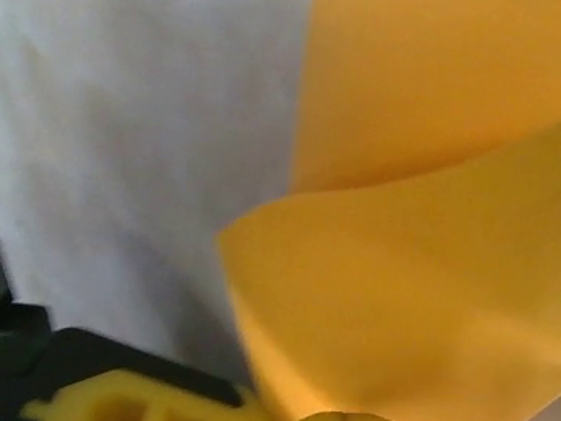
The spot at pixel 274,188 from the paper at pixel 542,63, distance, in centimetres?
5.7cm
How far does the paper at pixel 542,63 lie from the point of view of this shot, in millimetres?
72mm
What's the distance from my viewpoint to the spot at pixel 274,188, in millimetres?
117mm
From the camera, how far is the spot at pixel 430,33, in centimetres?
8.3cm
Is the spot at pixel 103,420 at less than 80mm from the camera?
no
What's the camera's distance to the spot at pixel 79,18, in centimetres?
16.0cm
